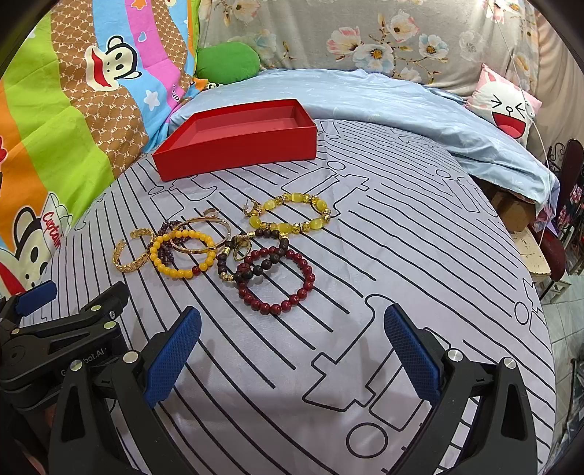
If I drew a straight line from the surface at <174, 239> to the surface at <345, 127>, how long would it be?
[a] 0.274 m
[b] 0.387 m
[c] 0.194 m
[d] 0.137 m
[b]
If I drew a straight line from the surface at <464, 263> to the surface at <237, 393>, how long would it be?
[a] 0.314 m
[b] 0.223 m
[b]
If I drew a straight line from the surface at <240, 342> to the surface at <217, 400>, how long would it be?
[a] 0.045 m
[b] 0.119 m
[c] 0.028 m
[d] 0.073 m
[a]
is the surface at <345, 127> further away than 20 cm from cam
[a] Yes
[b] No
[a]
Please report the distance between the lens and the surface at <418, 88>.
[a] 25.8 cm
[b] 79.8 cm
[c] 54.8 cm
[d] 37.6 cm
[b]
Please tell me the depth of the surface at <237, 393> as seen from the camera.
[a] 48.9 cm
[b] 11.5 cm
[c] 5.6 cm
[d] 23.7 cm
[b]
